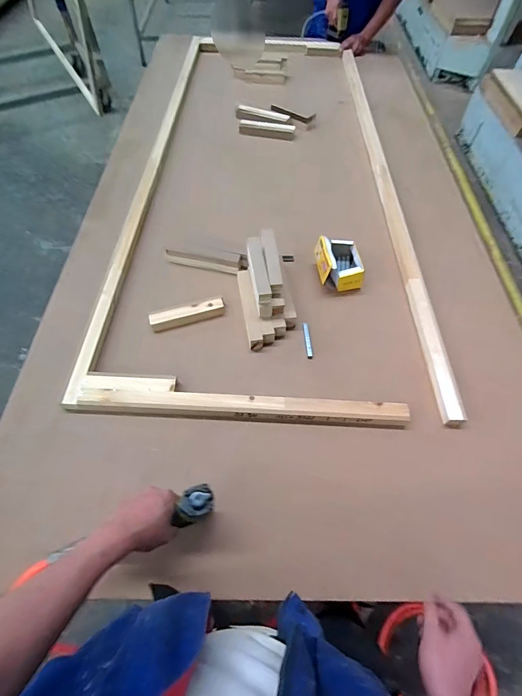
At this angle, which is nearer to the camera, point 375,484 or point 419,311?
point 375,484

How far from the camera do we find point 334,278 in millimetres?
961

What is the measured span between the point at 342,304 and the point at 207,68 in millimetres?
1408

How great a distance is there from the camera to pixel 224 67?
1563 mm

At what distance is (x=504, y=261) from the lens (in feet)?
6.775

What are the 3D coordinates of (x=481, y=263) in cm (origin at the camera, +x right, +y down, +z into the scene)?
(62.8, -24.0, 101.7)

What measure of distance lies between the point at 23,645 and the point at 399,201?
1.269 m

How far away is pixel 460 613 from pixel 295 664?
1.326 feet

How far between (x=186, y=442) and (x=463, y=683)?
1.795 feet

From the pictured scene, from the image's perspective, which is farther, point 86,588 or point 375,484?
point 375,484

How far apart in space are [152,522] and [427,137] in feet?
5.178

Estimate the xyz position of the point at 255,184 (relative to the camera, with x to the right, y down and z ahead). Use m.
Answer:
(-0.018, -0.540, 1.182)

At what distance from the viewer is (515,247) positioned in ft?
6.921

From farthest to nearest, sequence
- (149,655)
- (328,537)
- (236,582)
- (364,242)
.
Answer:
(364,242), (328,537), (236,582), (149,655)

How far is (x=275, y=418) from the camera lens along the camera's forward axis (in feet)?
2.501

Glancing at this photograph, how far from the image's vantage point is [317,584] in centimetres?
71.4

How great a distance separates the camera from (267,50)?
168.6 cm

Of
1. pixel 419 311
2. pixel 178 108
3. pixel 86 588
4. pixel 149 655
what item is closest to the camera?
pixel 149 655

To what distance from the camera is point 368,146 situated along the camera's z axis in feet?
4.256

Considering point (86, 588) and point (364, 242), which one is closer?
point (86, 588)

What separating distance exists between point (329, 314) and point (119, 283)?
56.3cm

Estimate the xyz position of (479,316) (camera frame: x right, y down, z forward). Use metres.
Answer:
(0.573, -0.084, 0.936)

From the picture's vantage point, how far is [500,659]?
1157 mm
